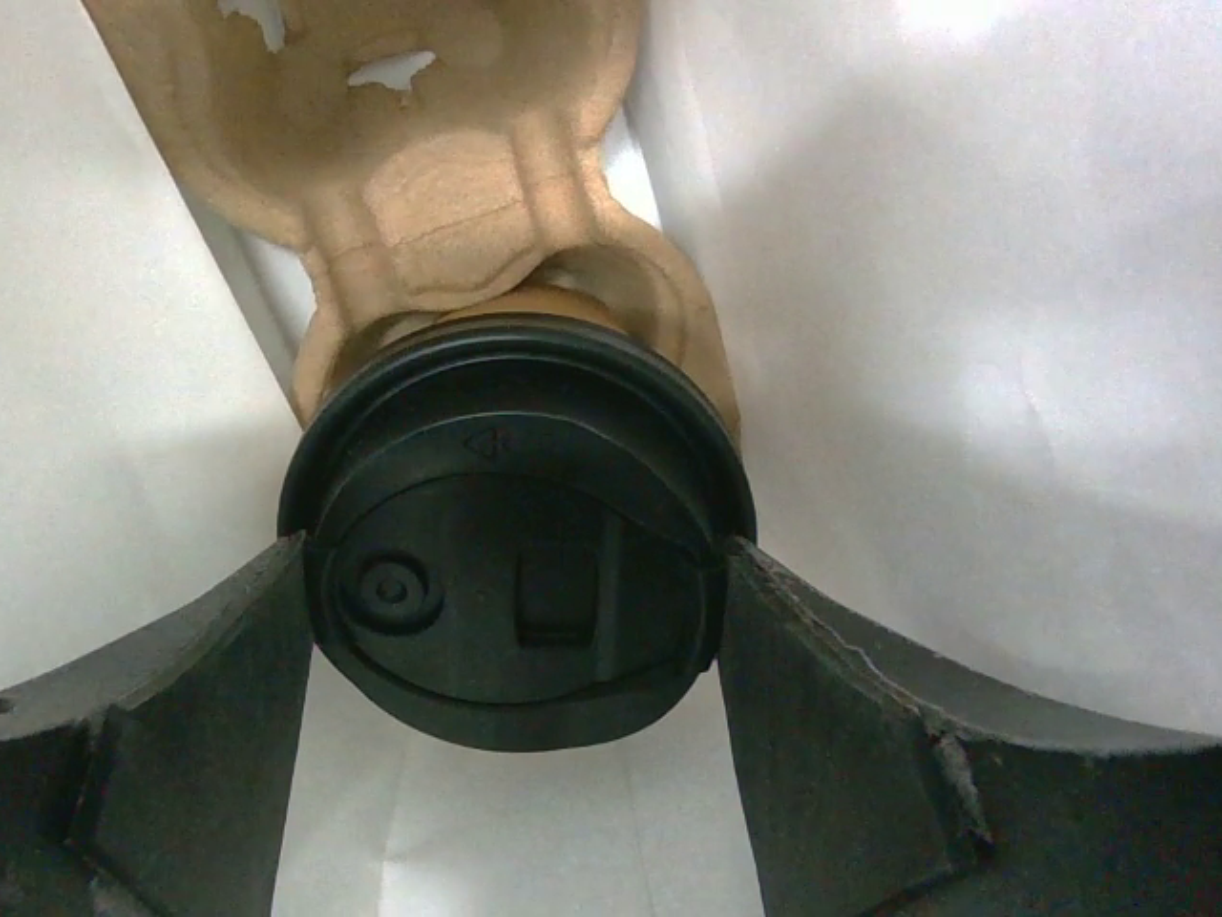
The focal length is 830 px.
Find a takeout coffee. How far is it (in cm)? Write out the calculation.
Position in the image: (512, 554)
Opposite edges: (459, 326), (585, 743)
Apparent size = √((585 - 459)² + (743 - 326)²) = 436 px
Physical size ≈ 7.8 cm
Depth = focal length · physical size / apparent size = 830 · 7.8 / 436 = 14.8 cm
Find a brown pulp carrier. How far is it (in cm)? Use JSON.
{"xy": [388, 134], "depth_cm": 17.7}
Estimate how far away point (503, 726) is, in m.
0.149
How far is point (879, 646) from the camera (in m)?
0.093
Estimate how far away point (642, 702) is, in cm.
14.6
